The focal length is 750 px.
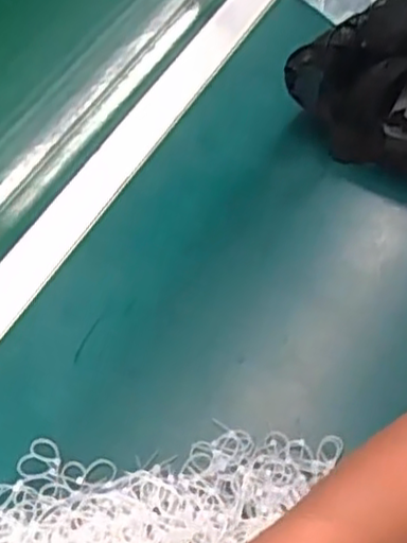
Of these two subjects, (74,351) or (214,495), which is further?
(74,351)

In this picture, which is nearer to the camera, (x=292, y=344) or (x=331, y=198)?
(x=292, y=344)

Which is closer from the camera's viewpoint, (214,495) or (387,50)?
(214,495)

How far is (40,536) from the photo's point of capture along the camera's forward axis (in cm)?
40.9

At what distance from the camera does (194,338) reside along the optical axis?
1.678 feet

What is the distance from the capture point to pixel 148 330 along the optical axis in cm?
51.3

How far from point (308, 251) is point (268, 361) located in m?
0.107

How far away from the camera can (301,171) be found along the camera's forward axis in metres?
0.614

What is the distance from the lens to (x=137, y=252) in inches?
21.69

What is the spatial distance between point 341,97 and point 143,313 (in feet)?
0.825

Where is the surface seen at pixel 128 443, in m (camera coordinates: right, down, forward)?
(-0.048, 0.110, 0.467)

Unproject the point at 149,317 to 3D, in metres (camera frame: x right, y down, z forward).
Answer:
(-0.037, 0.032, 0.516)

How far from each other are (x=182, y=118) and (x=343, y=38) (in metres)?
0.140

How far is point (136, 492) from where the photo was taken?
0.427m

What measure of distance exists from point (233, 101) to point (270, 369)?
0.258 m

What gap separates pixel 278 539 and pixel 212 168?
1.193 feet

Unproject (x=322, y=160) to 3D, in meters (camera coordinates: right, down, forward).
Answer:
(0.096, -0.087, 0.619)

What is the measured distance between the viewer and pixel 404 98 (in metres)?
0.620

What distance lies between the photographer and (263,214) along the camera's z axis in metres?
0.587

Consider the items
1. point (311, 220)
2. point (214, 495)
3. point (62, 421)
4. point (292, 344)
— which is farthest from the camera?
point (311, 220)

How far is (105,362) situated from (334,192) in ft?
0.769

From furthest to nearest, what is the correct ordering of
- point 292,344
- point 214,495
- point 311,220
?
point 311,220
point 292,344
point 214,495

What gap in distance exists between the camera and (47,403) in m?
0.483
